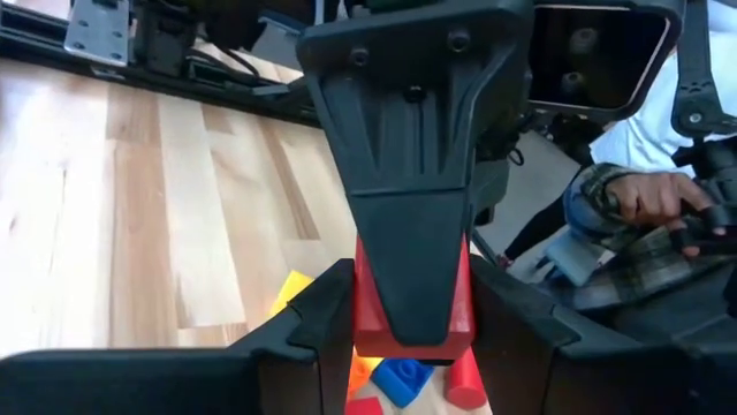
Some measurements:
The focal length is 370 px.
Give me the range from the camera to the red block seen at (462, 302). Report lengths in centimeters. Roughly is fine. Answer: Its depth is about 9 cm.
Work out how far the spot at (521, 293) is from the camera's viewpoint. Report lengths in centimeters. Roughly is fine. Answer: Roughly 8 cm.
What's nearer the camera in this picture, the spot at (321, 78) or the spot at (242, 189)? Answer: The nearer one is the spot at (321, 78).
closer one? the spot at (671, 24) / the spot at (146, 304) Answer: The spot at (671, 24).
